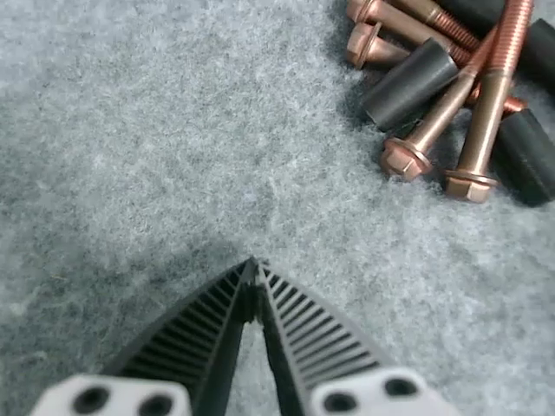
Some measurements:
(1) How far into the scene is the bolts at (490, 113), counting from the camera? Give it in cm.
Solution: 12.9 centimeters.
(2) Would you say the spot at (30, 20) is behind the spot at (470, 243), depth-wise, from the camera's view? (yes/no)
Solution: Yes.
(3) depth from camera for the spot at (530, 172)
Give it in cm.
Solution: 13.3 centimeters.
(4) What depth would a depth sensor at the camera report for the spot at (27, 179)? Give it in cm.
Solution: 14.6 centimeters.
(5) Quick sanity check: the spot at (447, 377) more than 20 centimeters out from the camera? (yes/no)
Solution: No.
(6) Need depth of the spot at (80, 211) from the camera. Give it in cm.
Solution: 14.2 centimeters.
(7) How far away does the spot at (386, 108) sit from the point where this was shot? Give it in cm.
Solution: 13.8 centimeters.
